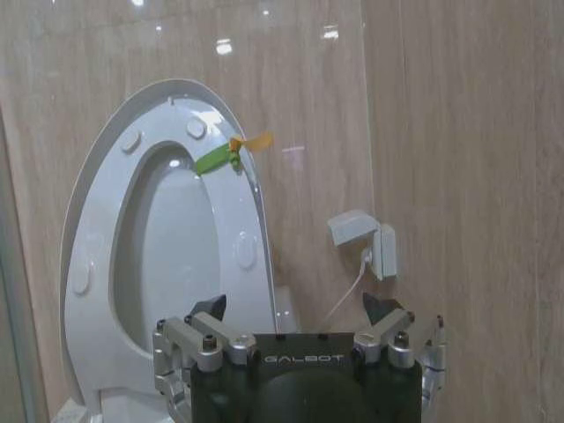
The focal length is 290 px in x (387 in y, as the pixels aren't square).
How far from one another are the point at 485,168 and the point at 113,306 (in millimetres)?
615

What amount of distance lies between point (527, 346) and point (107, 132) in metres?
0.727

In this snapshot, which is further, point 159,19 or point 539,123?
point 159,19

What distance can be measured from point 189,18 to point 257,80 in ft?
0.764

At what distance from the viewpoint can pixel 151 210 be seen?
57.7cm

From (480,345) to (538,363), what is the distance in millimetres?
99

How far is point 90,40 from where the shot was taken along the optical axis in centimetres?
81.8

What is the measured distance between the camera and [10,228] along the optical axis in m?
0.849

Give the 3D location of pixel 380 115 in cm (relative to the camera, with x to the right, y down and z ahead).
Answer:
(25.2, -19.6, 74.8)

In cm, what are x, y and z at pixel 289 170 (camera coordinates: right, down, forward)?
(1.5, -9.9, 85.8)

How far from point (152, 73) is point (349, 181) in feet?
2.053

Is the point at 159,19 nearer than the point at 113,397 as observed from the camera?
No

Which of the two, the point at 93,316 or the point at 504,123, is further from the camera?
the point at 93,316

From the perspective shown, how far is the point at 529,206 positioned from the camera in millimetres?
312

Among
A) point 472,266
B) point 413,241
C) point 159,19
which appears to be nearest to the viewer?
point 472,266

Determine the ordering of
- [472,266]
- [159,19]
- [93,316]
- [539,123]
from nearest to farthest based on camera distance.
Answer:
[539,123] < [472,266] < [93,316] < [159,19]

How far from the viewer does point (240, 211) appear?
1.689 ft

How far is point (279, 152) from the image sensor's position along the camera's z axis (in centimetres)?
85.3

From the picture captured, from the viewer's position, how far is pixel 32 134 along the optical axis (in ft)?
2.767

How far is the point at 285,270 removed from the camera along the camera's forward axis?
87.5 cm

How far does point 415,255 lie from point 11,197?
3.717ft

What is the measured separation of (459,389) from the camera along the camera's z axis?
1.559ft

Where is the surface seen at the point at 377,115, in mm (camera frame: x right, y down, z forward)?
(252, -202, 770)
